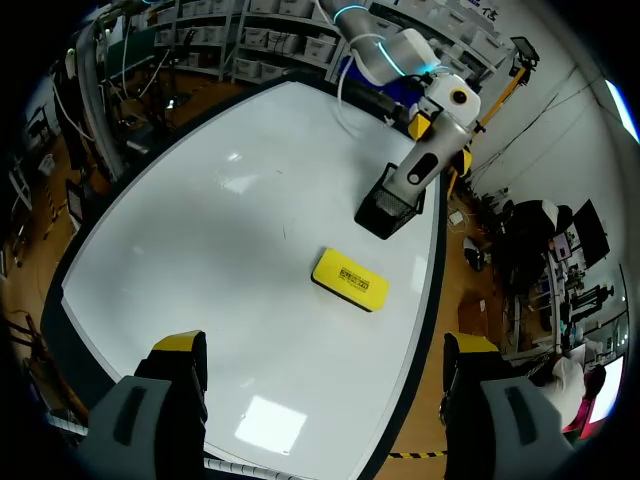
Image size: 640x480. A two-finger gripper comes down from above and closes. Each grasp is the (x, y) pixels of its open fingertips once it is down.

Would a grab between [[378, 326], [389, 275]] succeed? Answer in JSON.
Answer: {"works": false, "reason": "slips"}

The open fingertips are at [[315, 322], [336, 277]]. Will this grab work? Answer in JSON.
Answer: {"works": false, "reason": "finger_hits_object"}

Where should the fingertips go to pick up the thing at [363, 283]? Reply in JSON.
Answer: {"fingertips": [[335, 309], [353, 257]]}

